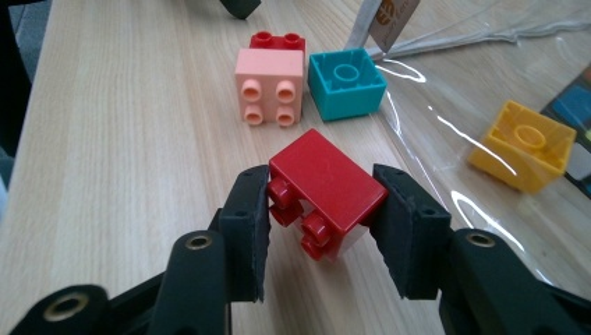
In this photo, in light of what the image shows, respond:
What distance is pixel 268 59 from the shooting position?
14.3cm

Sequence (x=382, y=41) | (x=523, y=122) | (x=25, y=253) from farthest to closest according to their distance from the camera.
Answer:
(x=382, y=41) > (x=523, y=122) > (x=25, y=253)

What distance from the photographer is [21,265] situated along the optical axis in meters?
0.116

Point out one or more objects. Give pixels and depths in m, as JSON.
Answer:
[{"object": "yellow block", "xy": [523, 144], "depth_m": 0.133}, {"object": "red block", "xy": [324, 190], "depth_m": 0.074}, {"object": "bag", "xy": [448, 133], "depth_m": 0.164}, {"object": "teal block", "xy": [347, 83], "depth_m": 0.154}, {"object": "pink block", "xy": [269, 84], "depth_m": 0.141}, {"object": "red brick", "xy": [276, 39], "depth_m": 0.174}]

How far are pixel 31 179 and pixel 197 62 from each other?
106mm

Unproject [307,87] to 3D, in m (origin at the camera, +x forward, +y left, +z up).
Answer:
(0.179, -0.007, 0.047)

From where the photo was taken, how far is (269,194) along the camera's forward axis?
8.3 centimetres

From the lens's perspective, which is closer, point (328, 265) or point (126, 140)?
point (328, 265)

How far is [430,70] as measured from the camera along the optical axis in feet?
0.634

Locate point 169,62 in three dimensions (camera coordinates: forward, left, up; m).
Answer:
(0.188, 0.078, 0.066)

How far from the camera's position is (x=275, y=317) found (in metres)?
0.110

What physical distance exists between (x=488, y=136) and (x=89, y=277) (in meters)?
0.174

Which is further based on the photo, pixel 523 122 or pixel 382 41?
pixel 382 41

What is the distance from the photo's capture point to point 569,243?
131mm

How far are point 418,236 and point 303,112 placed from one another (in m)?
0.113

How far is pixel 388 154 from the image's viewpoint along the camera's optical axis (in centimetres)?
15.4

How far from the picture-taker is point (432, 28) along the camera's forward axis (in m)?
0.223

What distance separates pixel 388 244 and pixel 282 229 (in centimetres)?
5.4
